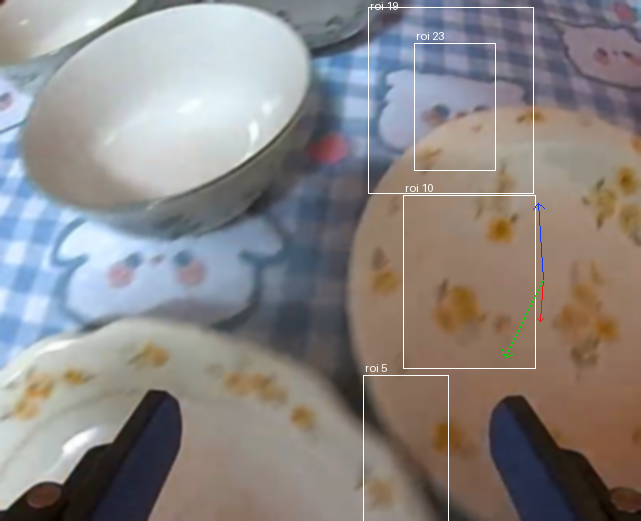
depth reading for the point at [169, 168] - 22 cm
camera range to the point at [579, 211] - 22 cm
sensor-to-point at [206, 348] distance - 17 cm
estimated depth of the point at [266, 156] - 16 cm
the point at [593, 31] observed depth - 31 cm
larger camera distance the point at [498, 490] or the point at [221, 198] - the point at [221, 198]
